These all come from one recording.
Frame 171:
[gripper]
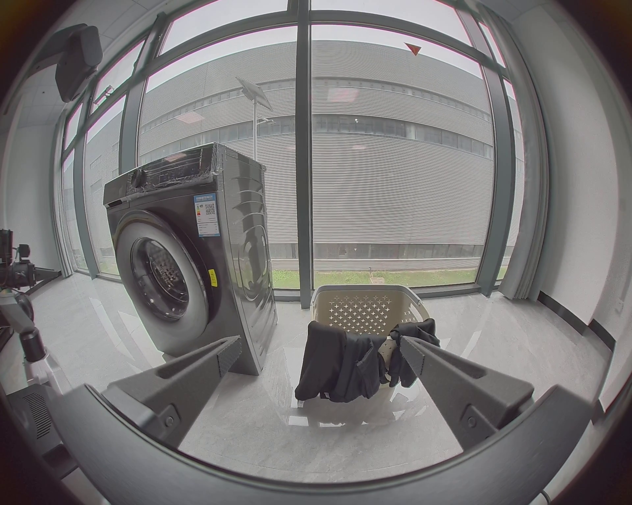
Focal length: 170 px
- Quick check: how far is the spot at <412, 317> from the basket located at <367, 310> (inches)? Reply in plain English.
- It comes to 7.2 inches.
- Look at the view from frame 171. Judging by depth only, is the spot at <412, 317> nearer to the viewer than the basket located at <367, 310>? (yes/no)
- Yes
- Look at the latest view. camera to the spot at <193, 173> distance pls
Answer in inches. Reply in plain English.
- The camera is 13.2 inches from the spot at <193, 173>.
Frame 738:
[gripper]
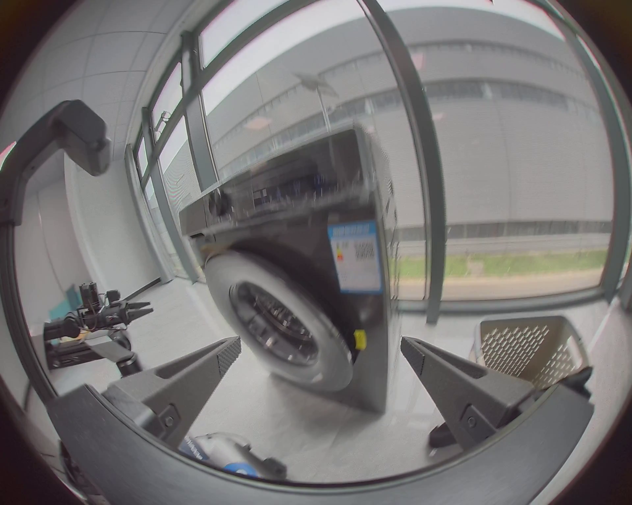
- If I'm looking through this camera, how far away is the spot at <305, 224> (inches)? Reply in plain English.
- Maybe 9.8 inches.
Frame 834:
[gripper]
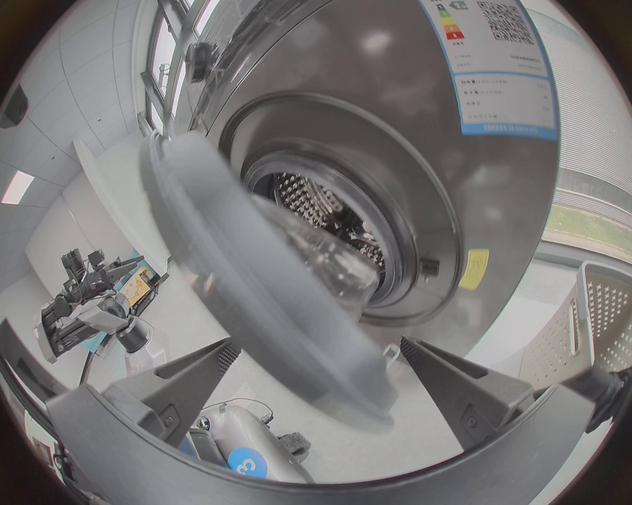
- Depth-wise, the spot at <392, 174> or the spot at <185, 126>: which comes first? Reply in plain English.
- The spot at <392, 174> is nearer.
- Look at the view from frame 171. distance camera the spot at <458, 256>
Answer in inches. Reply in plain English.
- Depth: 42.5 inches.
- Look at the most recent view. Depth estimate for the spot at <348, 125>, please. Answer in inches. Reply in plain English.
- It's about 4.1 inches away.
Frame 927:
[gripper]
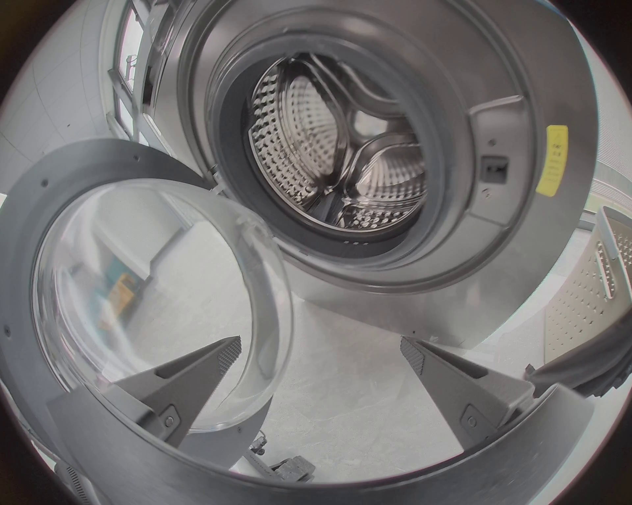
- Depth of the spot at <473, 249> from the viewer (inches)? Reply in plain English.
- It's 5.3 inches away.
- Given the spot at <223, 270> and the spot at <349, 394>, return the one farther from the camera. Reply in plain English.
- It would be the spot at <223, 270>.
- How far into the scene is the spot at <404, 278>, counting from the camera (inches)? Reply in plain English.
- About 9.4 inches from the camera.
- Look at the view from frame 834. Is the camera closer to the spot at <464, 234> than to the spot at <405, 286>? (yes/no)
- Yes
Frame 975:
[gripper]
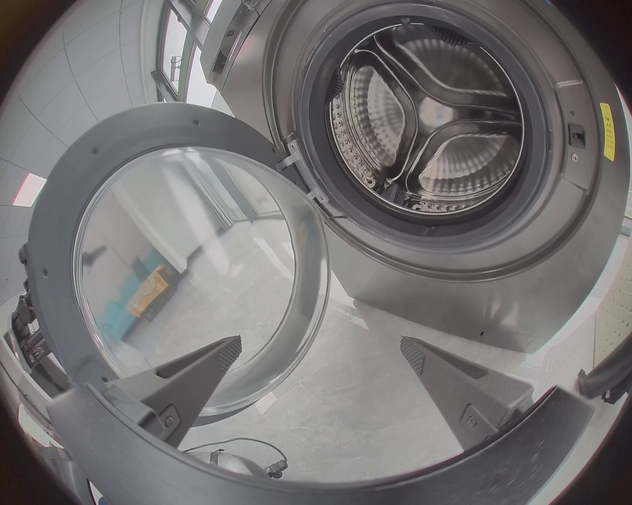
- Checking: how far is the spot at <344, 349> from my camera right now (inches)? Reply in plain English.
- The spot at <344, 349> sits about 18.8 inches away.
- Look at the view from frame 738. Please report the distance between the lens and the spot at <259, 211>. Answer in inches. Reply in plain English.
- 10.6 inches, roughly.
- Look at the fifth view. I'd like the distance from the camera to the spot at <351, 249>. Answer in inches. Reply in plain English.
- It's roughly 14.4 inches from the lens.
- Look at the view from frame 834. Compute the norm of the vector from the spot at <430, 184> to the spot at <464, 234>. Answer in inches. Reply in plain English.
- Roughly 1.9 inches.
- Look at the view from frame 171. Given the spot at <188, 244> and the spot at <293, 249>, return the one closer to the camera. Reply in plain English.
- The spot at <188, 244> is nearer.
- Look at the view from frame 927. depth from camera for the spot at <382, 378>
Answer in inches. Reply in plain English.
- Approximately 14.5 inches.
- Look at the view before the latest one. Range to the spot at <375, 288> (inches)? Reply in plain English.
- Its depth is about 11.8 inches.
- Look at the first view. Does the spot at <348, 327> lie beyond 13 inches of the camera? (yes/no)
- Yes
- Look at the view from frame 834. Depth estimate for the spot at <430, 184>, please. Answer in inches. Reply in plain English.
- Approximately 4.0 inches.
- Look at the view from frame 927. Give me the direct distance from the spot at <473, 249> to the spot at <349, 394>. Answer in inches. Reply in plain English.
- About 17.8 inches apart.
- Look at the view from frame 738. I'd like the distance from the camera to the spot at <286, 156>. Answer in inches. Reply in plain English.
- Close to 8.8 inches.
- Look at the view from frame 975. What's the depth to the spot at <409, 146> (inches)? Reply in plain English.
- Roughly 14.8 inches from the viewpoint.
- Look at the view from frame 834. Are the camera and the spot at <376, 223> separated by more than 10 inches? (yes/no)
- No
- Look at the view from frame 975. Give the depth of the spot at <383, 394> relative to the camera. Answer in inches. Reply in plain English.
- 13.0 inches, roughly.
